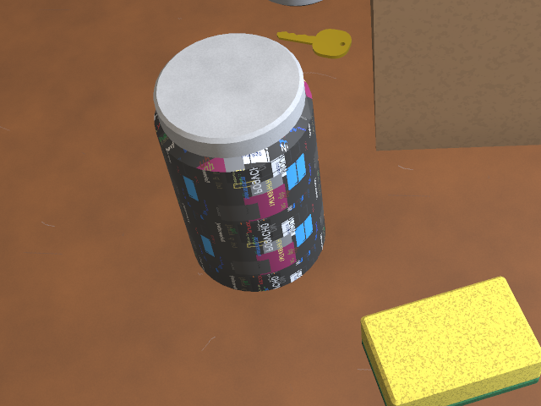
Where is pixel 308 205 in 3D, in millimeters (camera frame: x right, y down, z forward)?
(21, 2, 506)

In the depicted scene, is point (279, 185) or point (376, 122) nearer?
point (279, 185)

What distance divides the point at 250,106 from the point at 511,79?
0.622 ft

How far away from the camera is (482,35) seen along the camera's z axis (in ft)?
1.709

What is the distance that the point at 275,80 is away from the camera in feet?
1.504

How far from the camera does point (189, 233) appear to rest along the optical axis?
532 mm

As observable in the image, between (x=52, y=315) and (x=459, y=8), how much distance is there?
30.8cm

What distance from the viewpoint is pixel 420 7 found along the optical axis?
19.92 inches

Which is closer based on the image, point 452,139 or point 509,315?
point 509,315

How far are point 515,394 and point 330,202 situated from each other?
0.171m

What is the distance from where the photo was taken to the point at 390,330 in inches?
19.41

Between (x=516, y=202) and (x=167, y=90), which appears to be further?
(x=516, y=202)

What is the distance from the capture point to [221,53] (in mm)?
475

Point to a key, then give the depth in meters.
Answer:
[323,42], 0.673 meters

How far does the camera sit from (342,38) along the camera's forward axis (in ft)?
2.211

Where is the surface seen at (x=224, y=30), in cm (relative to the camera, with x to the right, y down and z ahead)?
(-3.6, -13.5, 69.8)

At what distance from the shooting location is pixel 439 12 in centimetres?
50.8

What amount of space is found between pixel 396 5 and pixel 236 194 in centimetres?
14.5
